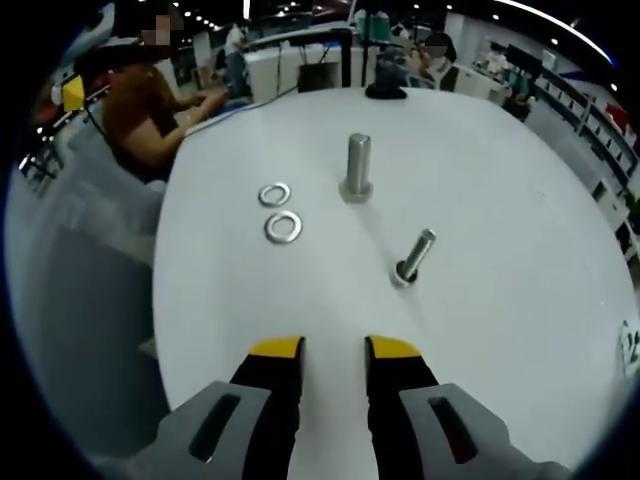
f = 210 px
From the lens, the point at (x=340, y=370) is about 5.0 inches away.
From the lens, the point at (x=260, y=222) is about 7.8 inches away.
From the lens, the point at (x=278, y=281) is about 6.5 inches away.
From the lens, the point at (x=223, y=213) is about 8.2 inches away.
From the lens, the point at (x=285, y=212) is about 8.0 inches away.
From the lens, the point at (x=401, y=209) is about 8.0 inches away.
